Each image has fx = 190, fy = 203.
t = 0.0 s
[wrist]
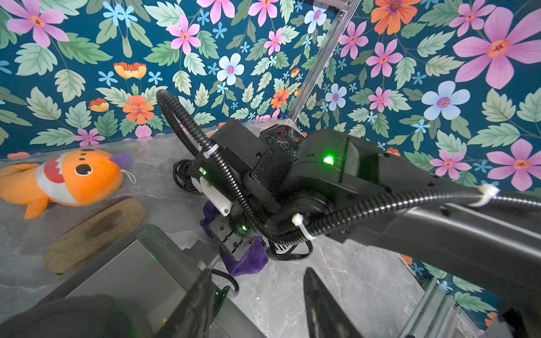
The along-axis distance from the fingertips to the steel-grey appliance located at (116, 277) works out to 29 mm.
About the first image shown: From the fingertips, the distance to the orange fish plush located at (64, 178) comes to 422 mm.
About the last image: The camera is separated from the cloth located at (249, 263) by 330 mm.
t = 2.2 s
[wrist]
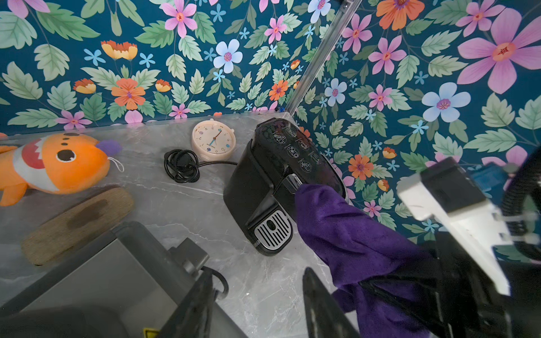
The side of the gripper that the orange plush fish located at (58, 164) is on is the left.
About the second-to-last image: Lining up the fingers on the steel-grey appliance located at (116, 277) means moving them 107 mm to the left and 42 mm down.
